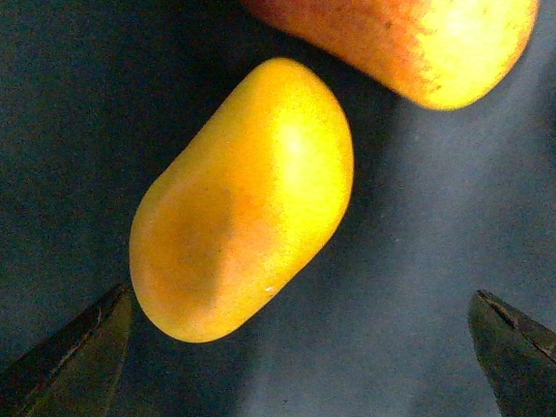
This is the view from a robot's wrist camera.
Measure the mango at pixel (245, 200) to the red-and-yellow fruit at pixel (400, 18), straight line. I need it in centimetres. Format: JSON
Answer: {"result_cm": 6.6}
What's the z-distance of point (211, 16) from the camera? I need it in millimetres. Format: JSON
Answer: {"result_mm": 165}
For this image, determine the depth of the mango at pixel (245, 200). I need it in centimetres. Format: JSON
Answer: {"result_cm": 13.0}
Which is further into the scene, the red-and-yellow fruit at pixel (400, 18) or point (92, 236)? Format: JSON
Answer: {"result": "point (92, 236)"}
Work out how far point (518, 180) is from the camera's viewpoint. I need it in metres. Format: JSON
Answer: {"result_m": 0.149}
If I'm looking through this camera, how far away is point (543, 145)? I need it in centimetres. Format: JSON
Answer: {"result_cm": 14.2}
